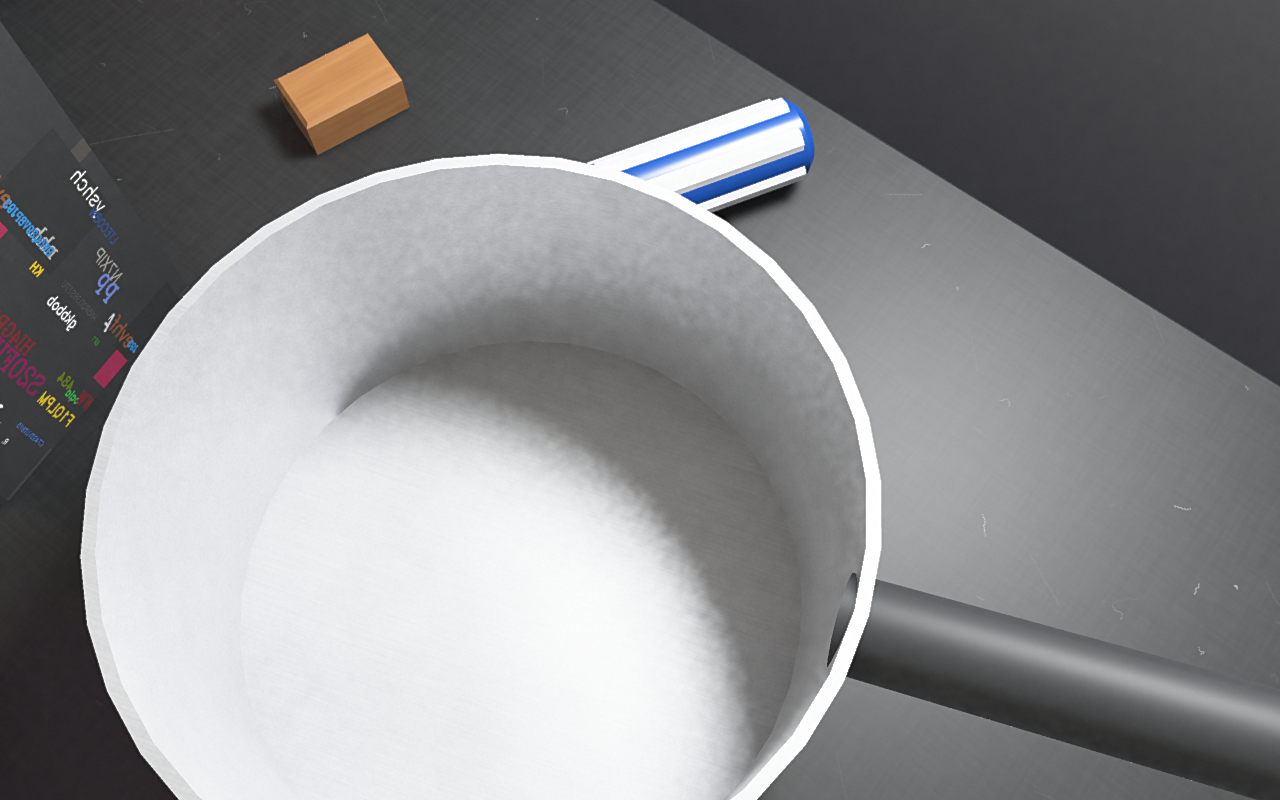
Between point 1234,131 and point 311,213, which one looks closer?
point 311,213

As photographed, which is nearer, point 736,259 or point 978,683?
point 978,683

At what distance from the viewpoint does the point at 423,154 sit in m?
0.403

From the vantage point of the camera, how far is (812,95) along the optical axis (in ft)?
2.421

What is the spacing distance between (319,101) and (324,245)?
0.379 feet

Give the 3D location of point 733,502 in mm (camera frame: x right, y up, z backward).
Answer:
(27, -30, -350)

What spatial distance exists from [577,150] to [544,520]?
0.132 metres

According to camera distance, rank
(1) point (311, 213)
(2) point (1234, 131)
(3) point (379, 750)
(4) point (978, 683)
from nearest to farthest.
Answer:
(4) point (978, 683)
(1) point (311, 213)
(3) point (379, 750)
(2) point (1234, 131)

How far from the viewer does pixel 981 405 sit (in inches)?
14.46

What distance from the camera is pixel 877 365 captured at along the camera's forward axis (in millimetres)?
373

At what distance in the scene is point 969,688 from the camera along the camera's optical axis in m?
0.239

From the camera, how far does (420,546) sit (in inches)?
13.58

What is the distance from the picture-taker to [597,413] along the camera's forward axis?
1.186 feet

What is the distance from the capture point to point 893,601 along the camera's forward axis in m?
0.247

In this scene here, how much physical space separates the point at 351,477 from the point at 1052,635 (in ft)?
0.670

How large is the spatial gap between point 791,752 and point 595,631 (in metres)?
0.109

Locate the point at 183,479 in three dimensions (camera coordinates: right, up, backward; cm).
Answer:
(-11.3, -2.0, -29.6)
